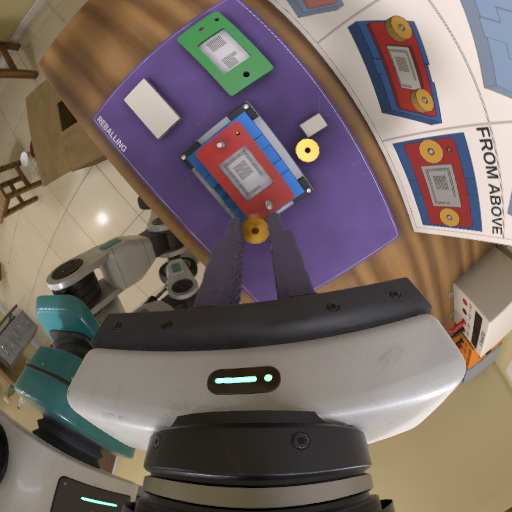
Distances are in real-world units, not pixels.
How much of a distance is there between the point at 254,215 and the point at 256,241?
2.3cm

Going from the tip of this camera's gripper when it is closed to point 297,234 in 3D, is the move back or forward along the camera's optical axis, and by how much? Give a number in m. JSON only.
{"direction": "forward", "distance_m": 0.070}

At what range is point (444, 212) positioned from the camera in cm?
20.7

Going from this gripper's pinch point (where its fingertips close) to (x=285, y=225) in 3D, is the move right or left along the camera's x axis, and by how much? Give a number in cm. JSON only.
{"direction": "right", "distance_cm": 3.6}

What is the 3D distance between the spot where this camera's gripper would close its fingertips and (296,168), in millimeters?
87

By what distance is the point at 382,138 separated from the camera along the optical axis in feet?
0.689

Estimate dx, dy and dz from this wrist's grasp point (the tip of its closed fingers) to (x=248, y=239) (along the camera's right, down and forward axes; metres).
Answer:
(-0.006, 0.012, -0.005)

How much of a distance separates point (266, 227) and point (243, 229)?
0.020 metres

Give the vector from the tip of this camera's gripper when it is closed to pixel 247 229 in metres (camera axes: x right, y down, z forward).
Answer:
(-0.007, 0.003, -0.010)

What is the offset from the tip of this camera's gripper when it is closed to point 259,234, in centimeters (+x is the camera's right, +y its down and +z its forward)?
(0.4, 0.7, -0.8)

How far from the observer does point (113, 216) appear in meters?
1.093

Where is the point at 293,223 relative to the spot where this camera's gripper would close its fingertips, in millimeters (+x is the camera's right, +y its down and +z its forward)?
(46, -13, 63)

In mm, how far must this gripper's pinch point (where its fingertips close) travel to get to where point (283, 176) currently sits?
63

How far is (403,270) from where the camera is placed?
313 mm

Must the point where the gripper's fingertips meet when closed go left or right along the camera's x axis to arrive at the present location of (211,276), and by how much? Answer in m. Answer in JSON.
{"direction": "left", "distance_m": 0.023}

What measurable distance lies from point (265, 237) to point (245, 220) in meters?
0.023

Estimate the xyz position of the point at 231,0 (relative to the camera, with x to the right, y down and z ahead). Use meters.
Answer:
(-0.027, -0.282, 0.134)

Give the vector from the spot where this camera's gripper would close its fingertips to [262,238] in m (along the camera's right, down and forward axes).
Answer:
(0.006, 0.011, -0.006)

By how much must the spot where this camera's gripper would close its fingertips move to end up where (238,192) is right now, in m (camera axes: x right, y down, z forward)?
(-0.017, -0.038, 0.018)

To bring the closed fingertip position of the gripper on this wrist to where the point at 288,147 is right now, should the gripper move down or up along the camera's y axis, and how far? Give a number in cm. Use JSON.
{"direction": "up", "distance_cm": 9.1}
